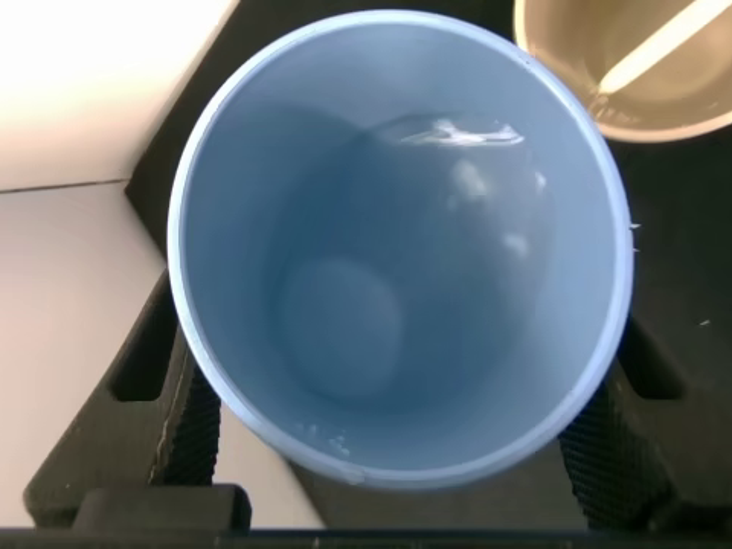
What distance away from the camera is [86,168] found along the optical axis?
416mm

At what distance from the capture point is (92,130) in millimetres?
378

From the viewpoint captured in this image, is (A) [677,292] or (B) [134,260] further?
(B) [134,260]

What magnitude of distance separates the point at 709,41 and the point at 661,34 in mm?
18

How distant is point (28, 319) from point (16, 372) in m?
0.042

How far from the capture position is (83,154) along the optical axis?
39.6 centimetres

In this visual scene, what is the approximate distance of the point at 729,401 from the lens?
0.239 meters

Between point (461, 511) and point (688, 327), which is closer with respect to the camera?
point (688, 327)

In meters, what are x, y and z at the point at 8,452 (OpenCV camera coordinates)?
(-0.235, 0.117, 0.305)

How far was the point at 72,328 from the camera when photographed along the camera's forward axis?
0.366 m

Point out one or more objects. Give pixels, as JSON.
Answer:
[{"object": "blue cup", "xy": [403, 243]}]

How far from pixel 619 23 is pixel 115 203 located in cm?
41.4

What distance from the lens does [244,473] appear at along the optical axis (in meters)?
0.397

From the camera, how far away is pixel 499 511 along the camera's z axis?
0.315 m

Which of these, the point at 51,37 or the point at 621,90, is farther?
the point at 51,37

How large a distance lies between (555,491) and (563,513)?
1.3cm

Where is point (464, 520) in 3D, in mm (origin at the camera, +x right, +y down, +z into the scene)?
(64, 162, 328)

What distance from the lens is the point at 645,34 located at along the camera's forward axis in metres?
0.220
